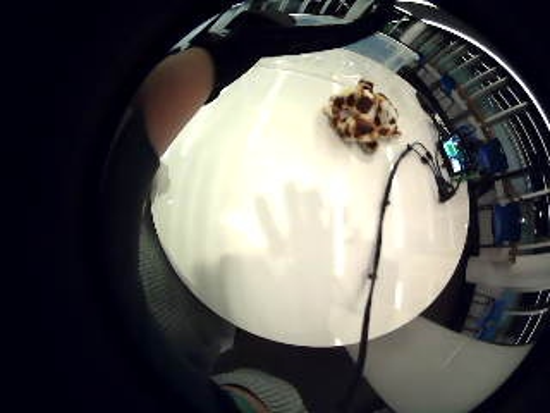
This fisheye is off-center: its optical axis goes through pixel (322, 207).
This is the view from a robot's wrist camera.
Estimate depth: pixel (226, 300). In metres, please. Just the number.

0.130

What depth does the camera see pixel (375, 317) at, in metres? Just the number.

0.176

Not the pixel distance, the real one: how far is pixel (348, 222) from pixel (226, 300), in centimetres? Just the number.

20.2

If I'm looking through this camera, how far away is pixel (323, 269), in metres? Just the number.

0.173

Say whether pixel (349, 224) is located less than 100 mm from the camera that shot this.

no

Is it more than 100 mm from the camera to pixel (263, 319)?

yes

